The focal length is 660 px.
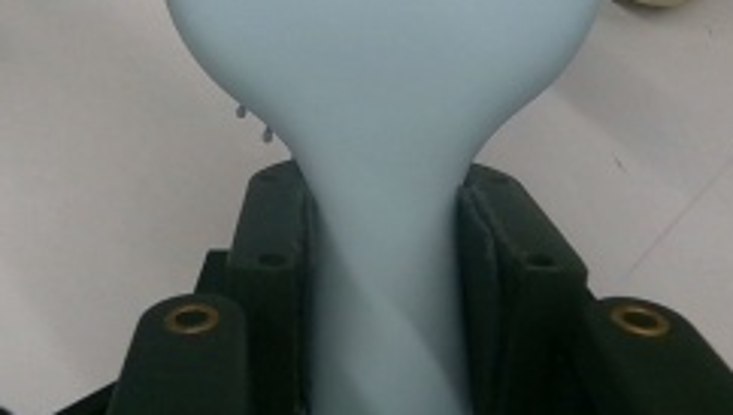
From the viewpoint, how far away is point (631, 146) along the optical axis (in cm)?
22.7

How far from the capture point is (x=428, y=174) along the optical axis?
0.316ft

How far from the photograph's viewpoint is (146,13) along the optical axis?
24.0cm

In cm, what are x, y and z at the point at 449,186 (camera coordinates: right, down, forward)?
(1.2, -0.3, 9.8)

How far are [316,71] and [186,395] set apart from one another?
4.8cm

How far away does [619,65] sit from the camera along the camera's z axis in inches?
9.51

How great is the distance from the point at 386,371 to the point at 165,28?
19.2 centimetres

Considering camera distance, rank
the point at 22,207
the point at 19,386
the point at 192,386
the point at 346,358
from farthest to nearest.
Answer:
the point at 22,207 → the point at 19,386 → the point at 346,358 → the point at 192,386

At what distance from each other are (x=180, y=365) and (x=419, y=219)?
4.2cm

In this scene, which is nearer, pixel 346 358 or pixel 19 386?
pixel 346 358

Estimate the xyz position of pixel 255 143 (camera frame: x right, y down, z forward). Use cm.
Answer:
(-3.8, -2.1, 22.1)

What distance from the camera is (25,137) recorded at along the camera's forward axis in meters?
0.215

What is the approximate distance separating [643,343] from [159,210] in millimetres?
168

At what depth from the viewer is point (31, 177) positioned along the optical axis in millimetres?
209

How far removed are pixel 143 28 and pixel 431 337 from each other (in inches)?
7.63

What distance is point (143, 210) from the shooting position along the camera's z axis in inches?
8.15

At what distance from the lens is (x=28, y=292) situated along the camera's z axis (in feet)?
0.634

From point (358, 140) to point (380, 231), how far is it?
13 millimetres

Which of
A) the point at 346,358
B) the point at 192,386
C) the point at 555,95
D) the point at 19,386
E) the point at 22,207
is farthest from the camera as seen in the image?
the point at 555,95

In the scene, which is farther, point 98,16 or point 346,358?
point 98,16

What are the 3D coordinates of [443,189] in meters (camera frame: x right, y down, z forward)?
(0.011, -0.003, 0.097)

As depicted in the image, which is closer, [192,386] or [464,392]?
[192,386]

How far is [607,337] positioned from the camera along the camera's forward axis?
7.0 centimetres
